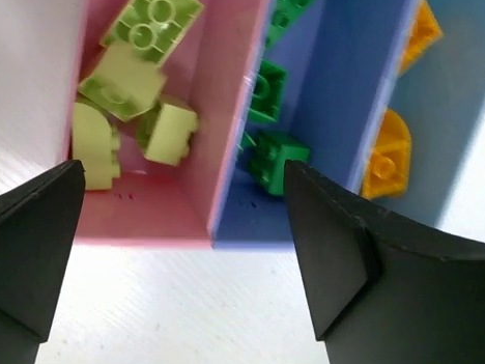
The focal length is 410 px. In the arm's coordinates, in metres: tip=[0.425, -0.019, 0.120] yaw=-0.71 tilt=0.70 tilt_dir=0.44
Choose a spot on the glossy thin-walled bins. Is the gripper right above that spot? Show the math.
Glossy thin-walled bins: pixel (163, 223)
Spot straight below the gripper: (140, 120)
Error right in the picture ≈ 0.002 m
Error up in the picture ≈ -0.043 m
Picture right, in the arm's axes = (cos(yaw), sin(yaw)) = (cos(-0.71), sin(-0.71)) = (0.758, -0.652)
Picture up, in the arm's axes = (-sin(yaw), cos(yaw)) = (0.652, 0.758)
Move = error right × picture right + error up × picture up = 0.002 × (0.758, -0.652) + (-0.043) × (0.652, 0.758) = (-0.027, -0.034) m
New position = tip + move = (0.425, -0.019) + (-0.027, -0.034) = (0.398, -0.053) m
Length of the move = √((-0.027)² + (-0.034)²) = 0.043 m
Lined up (within 0.02 m)? 0.043 ≥ 0.02, so no
